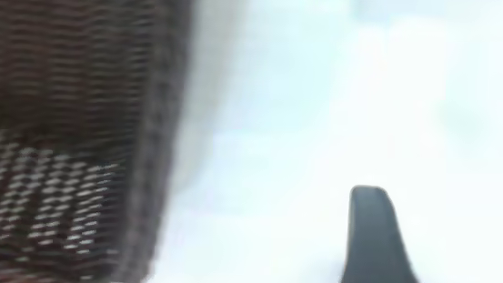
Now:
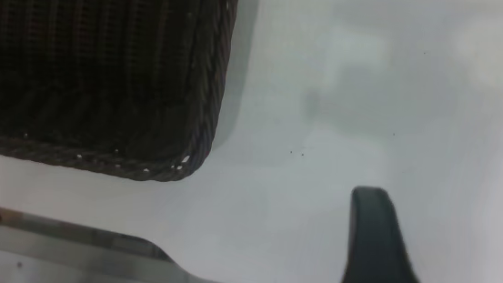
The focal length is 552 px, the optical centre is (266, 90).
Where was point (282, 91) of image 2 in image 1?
[266, 126]
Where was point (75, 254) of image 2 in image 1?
hidden
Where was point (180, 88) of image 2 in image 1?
[125, 126]
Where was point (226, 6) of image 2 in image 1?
[167, 85]
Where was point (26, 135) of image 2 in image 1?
out of view
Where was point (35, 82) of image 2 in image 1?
out of view
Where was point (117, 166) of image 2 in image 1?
[28, 279]
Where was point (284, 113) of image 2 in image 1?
[268, 153]
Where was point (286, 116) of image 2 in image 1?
[270, 156]
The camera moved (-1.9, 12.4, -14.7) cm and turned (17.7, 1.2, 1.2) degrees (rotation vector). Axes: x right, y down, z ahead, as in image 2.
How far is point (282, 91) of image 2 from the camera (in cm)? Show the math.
Match in image 1: (266, 126)
Lens distortion: small
Without the rotation = (266, 126) rotated by (-17.7, -1.2, -1.2) degrees = (257, 307)
Disparity in y = 307 - 91 = 216 px
Pixels from centre = 307 - 90 = 217 px
Depth = (focal length * move down - pixels from centre * move ahead) / disparity = (552 * 12.4 - 217 * (-14.7)) / 216 = (6844.8 - (-3189.9)) / 216 = 10034.7 / 216 = 46.5 cm
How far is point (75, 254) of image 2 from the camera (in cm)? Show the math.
Match in image 1: hidden, so can't triangulate
Depth: about 77.8 cm
